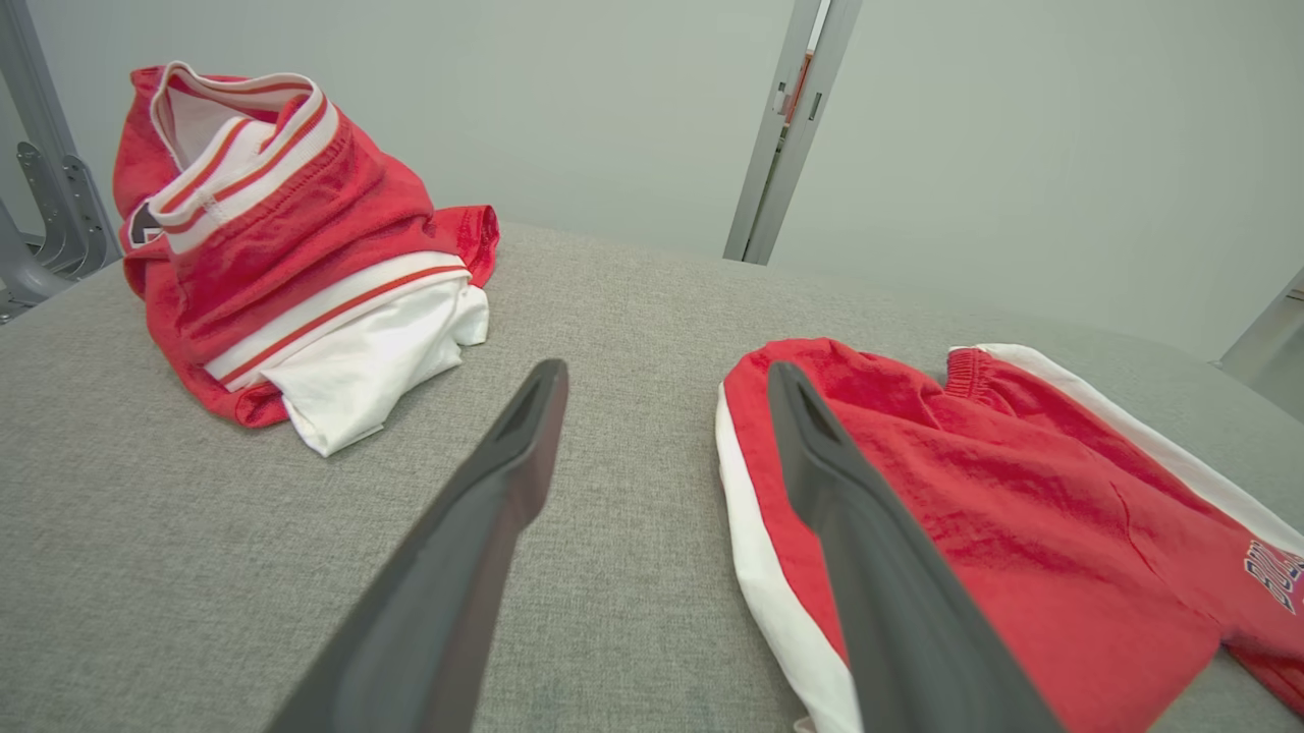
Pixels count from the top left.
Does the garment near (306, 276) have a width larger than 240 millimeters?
nope
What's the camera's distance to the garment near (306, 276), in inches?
approx. 8.5 inches
